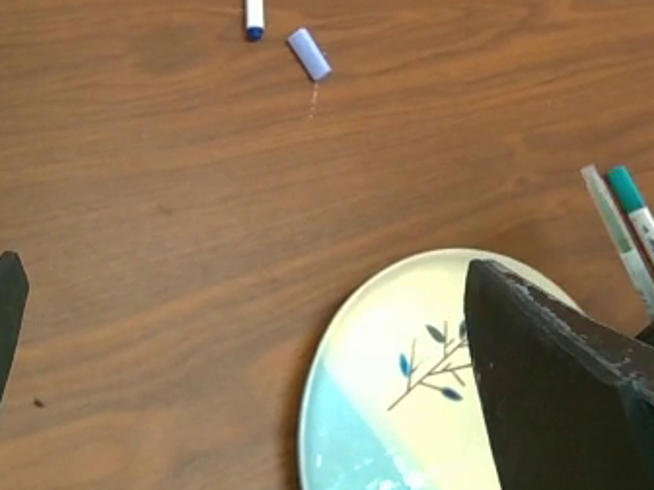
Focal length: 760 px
end effector approach distance the white pen located at x=255, y=20: 26.5cm
